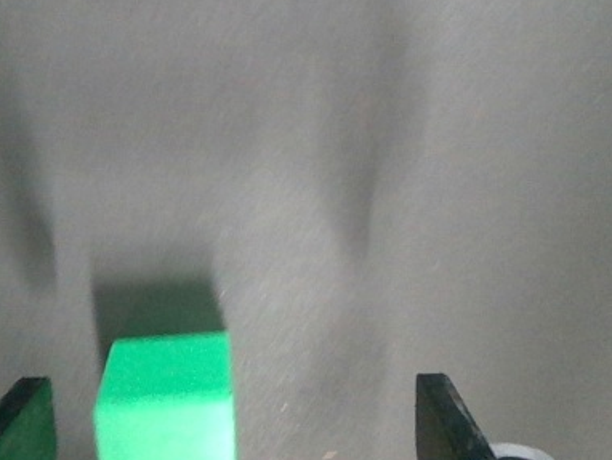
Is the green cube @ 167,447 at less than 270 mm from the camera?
Yep
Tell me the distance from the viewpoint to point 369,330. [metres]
About 0.200 m
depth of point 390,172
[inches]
About 7.2 in
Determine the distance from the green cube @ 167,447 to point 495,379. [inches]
About 4.4 in
